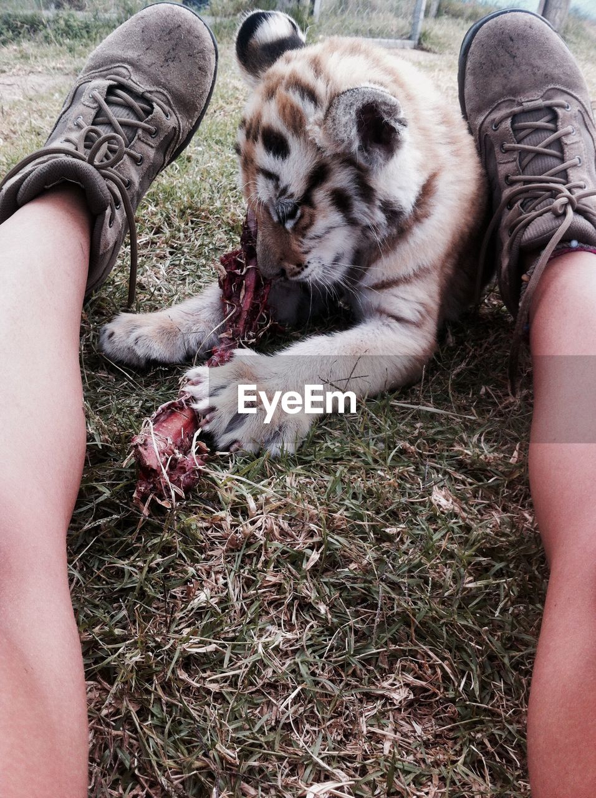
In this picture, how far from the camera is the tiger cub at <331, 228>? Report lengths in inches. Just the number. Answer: 29.4
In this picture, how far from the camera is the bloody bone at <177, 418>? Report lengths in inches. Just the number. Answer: 26.3
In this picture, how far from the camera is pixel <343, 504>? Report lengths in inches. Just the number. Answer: 25.1
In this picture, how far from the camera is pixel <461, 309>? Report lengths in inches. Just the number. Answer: 32.6
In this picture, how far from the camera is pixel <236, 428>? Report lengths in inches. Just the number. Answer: 26.8
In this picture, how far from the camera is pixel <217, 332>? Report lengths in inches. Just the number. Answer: 30.4
